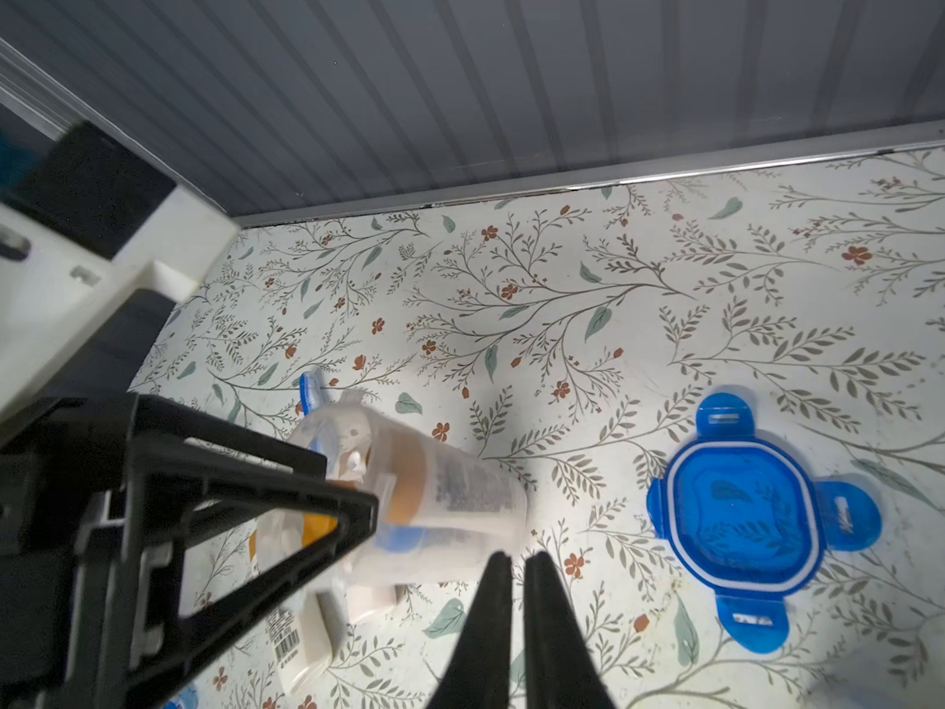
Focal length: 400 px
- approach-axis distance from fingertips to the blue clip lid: 11.3 centimetres
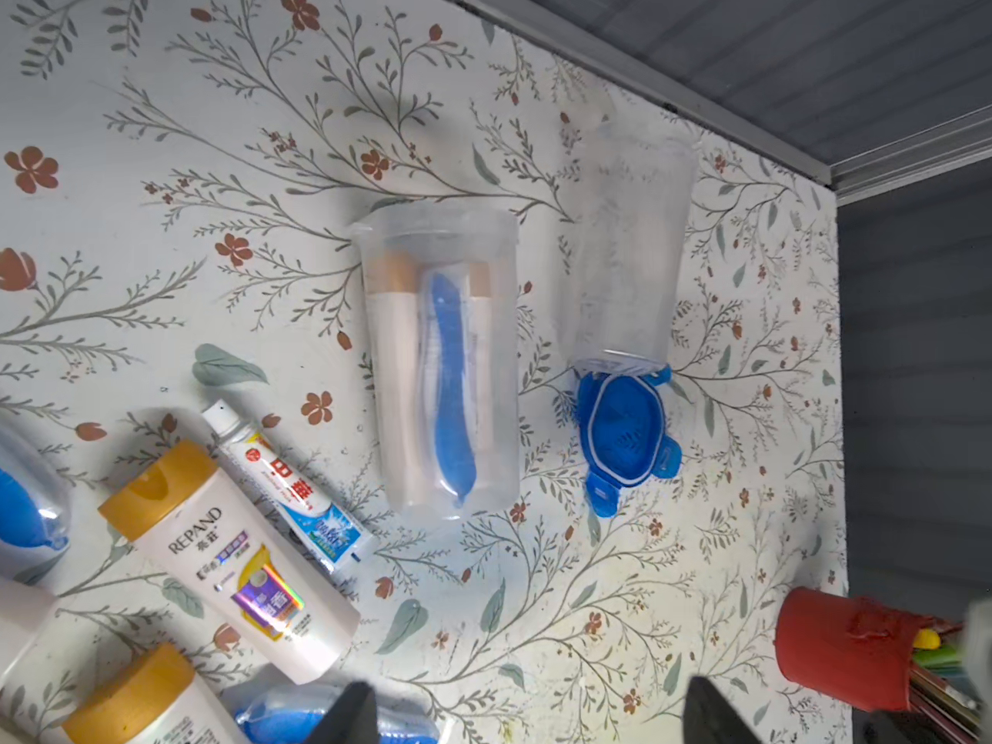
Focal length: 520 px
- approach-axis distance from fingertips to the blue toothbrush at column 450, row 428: 16.4 centimetres
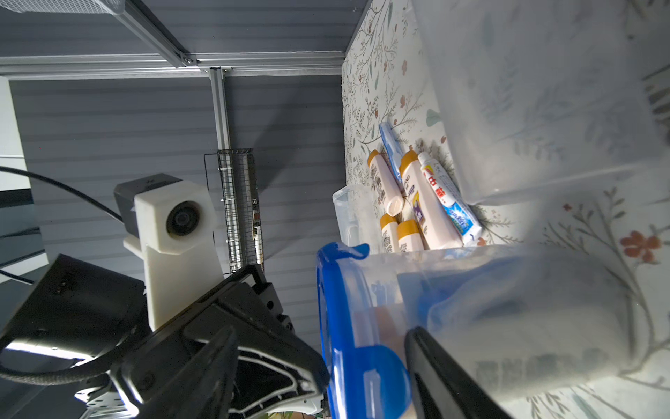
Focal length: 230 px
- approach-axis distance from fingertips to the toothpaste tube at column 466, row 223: 12.0 centimetres
